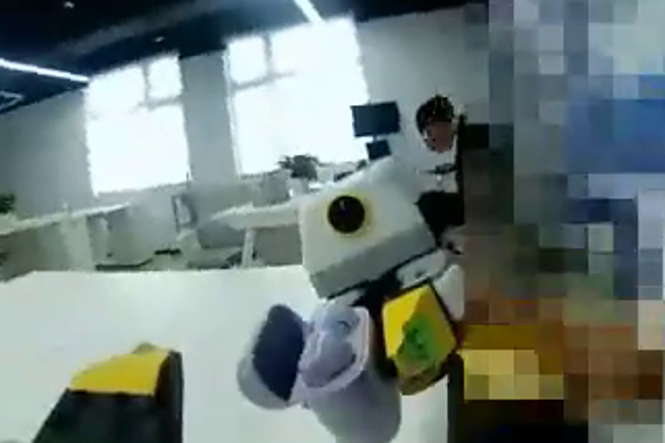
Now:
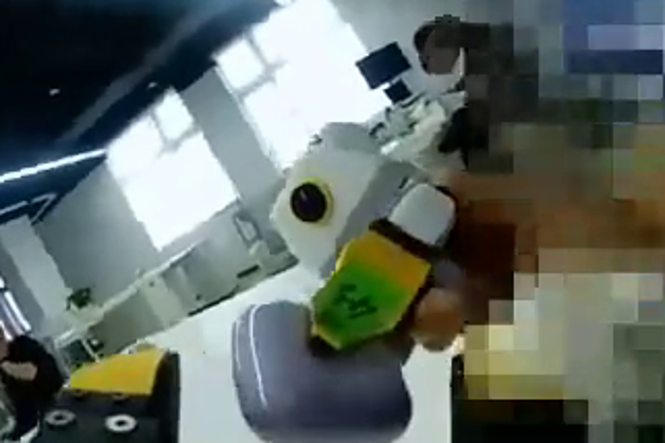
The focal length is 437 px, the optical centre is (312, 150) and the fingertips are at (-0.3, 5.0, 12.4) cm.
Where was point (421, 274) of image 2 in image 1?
[449, 338]
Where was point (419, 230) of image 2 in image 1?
[449, 302]
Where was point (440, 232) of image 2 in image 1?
[462, 310]
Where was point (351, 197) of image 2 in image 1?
[389, 227]
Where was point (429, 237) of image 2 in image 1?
[455, 311]
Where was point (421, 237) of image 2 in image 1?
[449, 308]
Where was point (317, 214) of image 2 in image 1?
[351, 227]
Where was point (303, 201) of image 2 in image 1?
[341, 211]
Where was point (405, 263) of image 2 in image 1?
[442, 323]
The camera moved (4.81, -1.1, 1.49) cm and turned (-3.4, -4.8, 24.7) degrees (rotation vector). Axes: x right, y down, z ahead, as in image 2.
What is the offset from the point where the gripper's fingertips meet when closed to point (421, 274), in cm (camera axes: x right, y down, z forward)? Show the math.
Match in image 1: (449, 338)
Lens distortion: too large to triangulate
Depth by eye ≈ 13.3 cm
Right of the camera ≈ 3.5 cm
Down from the camera ≈ 4.0 cm
Offset = (right, down, depth) - fingertips = (3.5, 4.0, 13.3) - (-0.3, 5.0, 12.4) = (3.8, -1.0, 0.9) cm
Would the fingertips close on that exact spot? maybe
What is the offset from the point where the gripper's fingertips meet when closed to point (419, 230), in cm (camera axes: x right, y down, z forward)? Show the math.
Match in image 1: (449, 302)
Lens distortion: too large to triangulate
Depth by eye ≈ 16.2 cm
Right of the camera ≈ 4.1 cm
Down from the camera ≈ 3.1 cm
Offset = (right, down, depth) - fingertips = (4.1, 3.1, 16.2) - (-0.3, 5.0, 12.4) = (4.4, -1.9, 3.8) cm
Would the fingertips close on that exact spot? no
